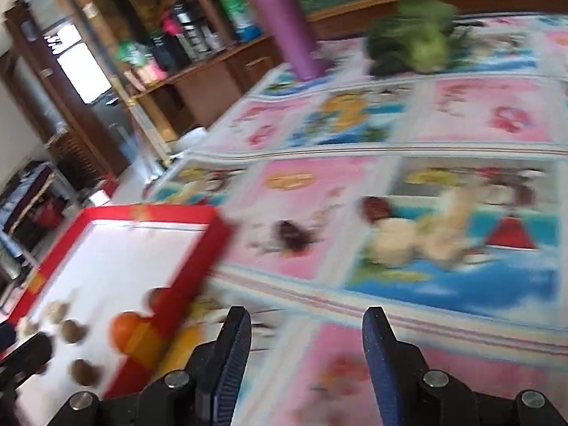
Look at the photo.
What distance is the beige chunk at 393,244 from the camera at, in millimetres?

204

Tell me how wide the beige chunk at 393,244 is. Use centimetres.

2.8

